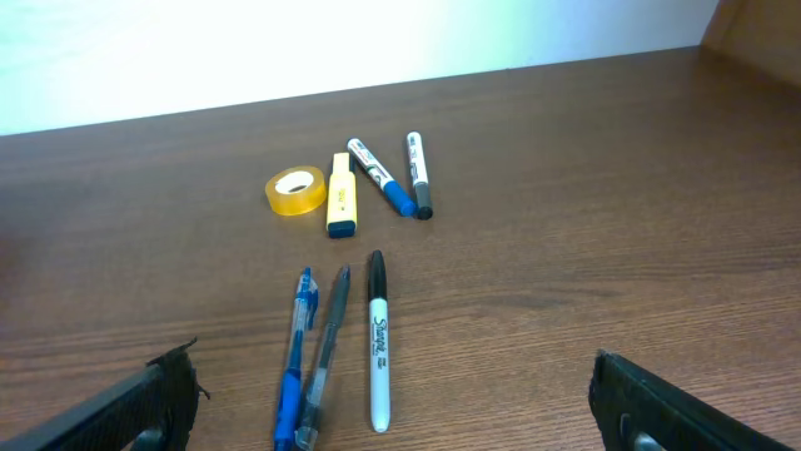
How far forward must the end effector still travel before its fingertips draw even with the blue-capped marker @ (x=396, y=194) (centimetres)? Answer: 27.7
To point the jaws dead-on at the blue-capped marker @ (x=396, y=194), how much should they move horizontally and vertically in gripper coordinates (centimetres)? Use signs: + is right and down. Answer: [-0.3, 5.9]
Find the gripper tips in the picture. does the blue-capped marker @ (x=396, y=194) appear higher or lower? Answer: higher
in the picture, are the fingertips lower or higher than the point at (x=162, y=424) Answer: higher
